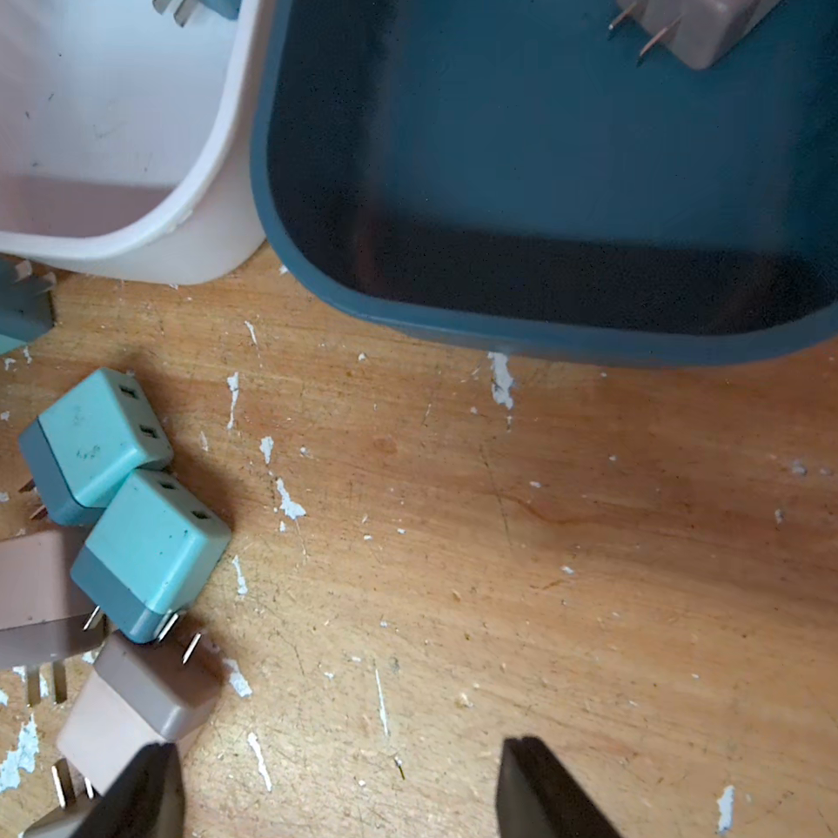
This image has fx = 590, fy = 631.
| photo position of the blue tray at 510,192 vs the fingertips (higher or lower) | higher |
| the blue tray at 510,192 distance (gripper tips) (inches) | 7.2 |
